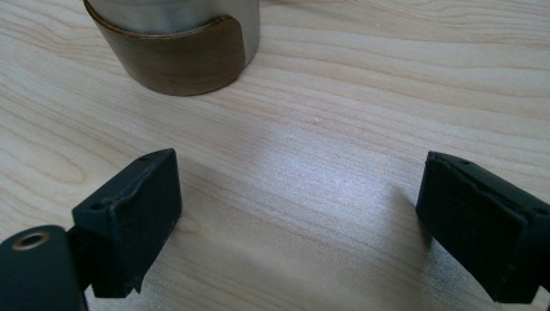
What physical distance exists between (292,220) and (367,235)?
2.6 centimetres

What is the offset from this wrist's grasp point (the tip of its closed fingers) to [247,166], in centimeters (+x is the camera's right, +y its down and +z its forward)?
(-1.9, -0.2, -0.5)

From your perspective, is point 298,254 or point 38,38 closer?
point 298,254

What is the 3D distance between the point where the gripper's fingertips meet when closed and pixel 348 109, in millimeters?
35

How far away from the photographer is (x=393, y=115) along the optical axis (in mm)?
118

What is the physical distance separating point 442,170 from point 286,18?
108 mm

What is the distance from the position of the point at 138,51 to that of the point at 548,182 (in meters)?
0.158

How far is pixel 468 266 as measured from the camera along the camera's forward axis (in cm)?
6.9

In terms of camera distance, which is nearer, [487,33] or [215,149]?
[215,149]

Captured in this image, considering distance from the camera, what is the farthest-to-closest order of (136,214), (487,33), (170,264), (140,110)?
1. (487,33)
2. (140,110)
3. (170,264)
4. (136,214)

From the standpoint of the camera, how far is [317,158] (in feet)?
0.357

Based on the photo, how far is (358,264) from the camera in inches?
3.61

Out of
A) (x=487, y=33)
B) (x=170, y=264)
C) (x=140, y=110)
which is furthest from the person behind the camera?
(x=487, y=33)

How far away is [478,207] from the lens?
0.065 metres

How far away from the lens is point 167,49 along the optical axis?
3.88 inches

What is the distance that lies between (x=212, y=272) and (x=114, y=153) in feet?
0.199

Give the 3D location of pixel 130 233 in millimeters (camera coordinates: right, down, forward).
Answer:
(-33, 18, 64)

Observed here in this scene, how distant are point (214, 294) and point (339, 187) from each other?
0.055 meters

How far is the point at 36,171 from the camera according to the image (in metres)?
0.107

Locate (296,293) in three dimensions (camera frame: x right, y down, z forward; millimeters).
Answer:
(7, 43, 88)

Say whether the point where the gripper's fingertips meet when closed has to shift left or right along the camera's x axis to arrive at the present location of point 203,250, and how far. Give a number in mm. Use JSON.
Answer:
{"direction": "left", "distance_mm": 33}

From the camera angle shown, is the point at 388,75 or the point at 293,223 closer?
the point at 293,223

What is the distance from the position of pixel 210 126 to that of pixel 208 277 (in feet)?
0.188

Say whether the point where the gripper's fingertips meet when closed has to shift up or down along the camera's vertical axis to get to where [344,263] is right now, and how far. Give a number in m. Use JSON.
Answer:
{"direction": "down", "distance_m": 0.029}

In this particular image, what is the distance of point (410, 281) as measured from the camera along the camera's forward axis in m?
0.089

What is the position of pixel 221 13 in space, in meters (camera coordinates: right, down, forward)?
(-0.018, -0.049, 0.097)

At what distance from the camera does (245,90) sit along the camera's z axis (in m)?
0.124
